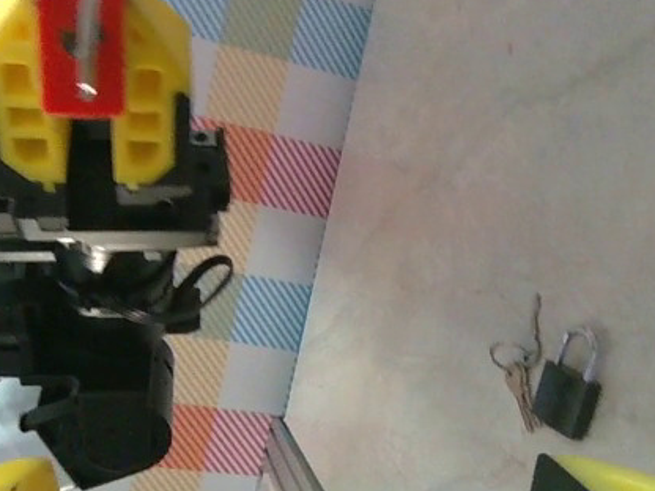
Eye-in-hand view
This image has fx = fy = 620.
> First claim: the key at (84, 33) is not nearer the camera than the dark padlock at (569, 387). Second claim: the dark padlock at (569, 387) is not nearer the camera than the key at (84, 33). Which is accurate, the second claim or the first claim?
the second claim
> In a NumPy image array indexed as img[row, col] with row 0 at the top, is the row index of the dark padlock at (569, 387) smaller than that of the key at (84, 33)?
no
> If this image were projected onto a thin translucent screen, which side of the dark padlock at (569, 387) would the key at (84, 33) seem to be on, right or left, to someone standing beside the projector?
left
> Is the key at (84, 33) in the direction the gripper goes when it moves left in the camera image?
yes
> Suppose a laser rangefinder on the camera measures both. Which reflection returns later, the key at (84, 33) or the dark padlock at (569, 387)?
the dark padlock
